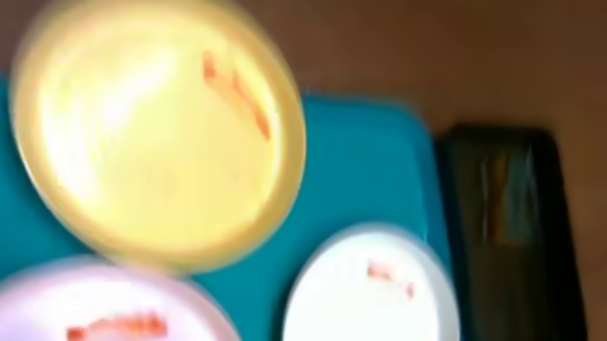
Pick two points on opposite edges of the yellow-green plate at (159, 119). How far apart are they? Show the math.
Real size ≈ 18.1 cm
Edges: (12, 123), (302, 123)
Size in the image = 302 - 12 = 290 px
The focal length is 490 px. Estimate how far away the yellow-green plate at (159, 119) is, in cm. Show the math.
Distance from the camera = focal length · real size / size in the image = 490 · 18.1 / 290 = 30.6 cm
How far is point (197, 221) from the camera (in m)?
0.343
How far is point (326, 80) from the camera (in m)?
0.426
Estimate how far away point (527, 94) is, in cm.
60.3
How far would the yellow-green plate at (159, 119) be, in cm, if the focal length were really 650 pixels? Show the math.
Distance from the camera = focal length · real size / size in the image = 650 · 18.1 / 290 = 40.6 cm
